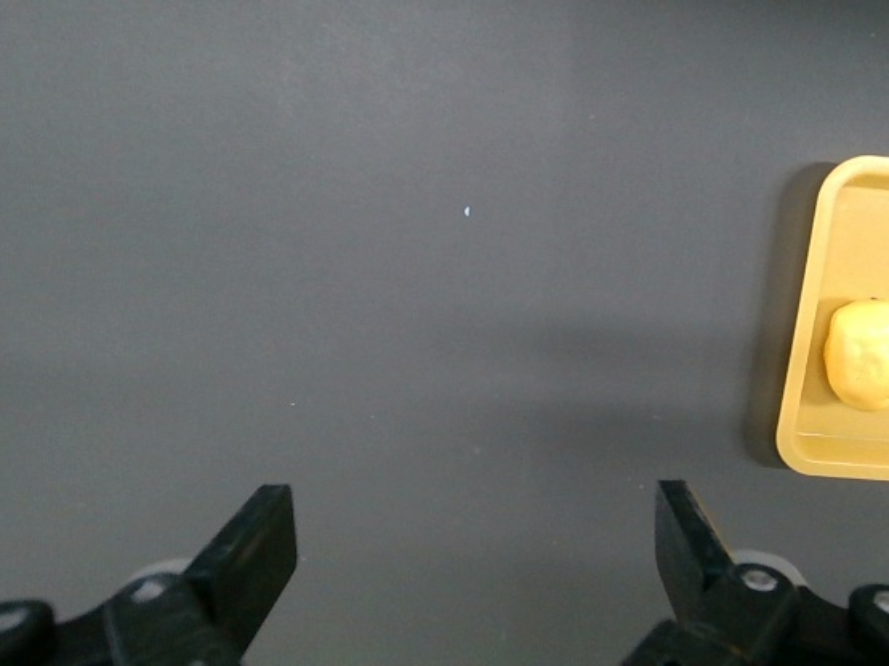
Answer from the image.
**How much more must the gripper move forward for its fingers to be level with the potato at <868, 356>?**
0.310 m

**Is the target, the potato at <868, 356>, left or right of where the fingers are?**
right

